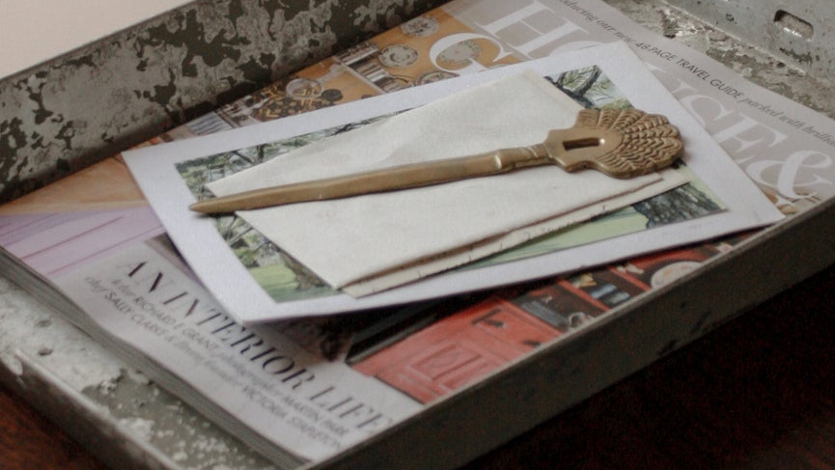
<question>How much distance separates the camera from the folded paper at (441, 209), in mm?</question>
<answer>895mm</answer>
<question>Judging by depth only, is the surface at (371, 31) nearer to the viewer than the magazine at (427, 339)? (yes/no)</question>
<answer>No</answer>
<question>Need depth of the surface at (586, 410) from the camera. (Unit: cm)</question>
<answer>86.4cm</answer>
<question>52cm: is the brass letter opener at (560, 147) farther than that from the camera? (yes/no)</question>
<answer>Yes</answer>
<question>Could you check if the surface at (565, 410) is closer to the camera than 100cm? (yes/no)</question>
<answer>Yes</answer>
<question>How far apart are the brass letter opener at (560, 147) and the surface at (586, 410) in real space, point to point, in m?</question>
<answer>0.116m</answer>
